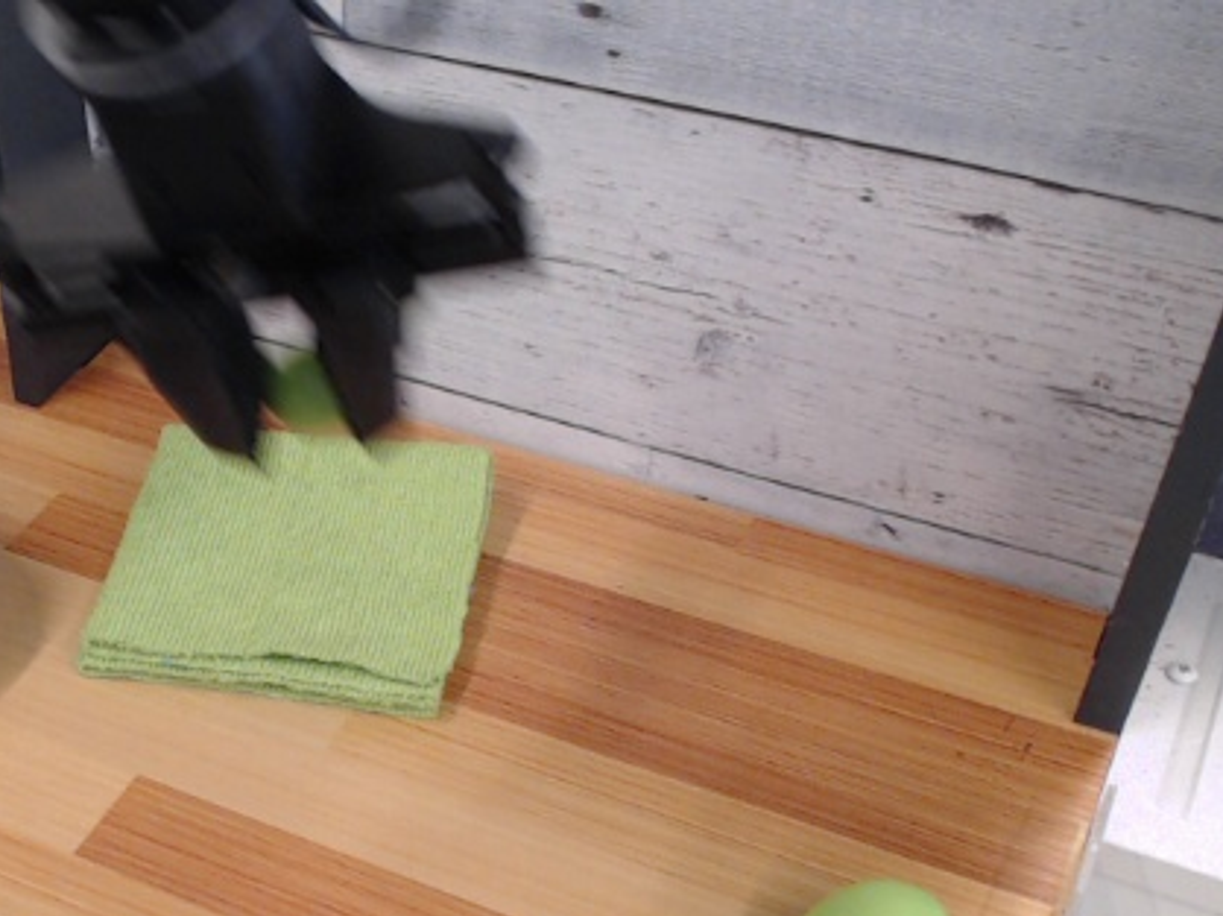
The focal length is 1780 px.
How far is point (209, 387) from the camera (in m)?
0.34
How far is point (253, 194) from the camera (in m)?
0.30
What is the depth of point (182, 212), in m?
0.31
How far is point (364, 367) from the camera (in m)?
0.34
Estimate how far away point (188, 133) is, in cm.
29.2
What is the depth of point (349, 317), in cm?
32.7
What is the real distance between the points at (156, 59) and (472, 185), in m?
0.06
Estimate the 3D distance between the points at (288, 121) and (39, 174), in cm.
5.2
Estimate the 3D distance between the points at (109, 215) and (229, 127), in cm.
3.8
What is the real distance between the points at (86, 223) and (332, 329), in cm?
4.8
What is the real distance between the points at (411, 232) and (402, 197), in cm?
1.9
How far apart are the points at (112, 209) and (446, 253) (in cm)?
6.1
